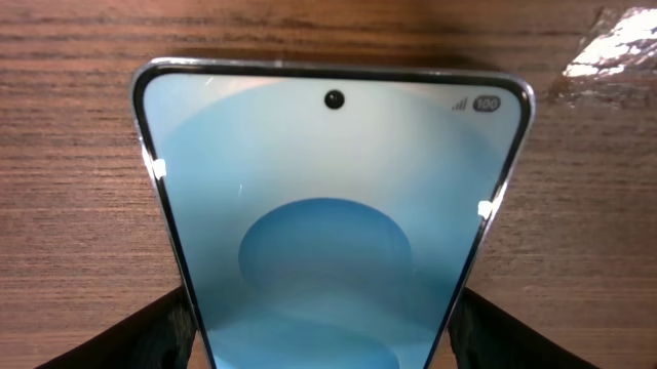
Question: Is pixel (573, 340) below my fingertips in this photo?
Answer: Yes

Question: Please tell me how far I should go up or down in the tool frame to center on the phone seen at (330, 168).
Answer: Up 0.047 metres

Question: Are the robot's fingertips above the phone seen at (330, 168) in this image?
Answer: No

